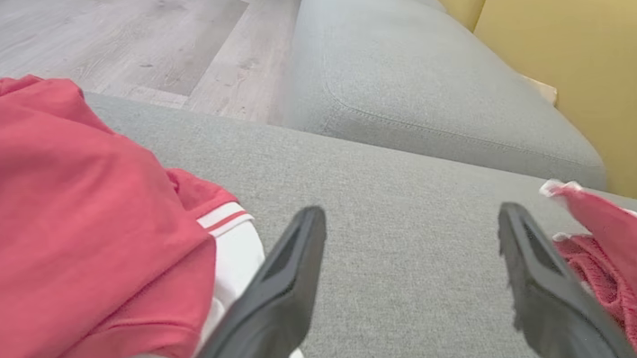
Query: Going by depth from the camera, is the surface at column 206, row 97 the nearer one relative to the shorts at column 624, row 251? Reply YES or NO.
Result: NO
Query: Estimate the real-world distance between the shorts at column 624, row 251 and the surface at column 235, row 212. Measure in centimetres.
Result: I'd say 26.7 centimetres.
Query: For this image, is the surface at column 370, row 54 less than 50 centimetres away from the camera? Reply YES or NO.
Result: NO
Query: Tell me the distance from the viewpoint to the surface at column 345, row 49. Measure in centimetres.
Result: Its depth is about 81.8 centimetres.
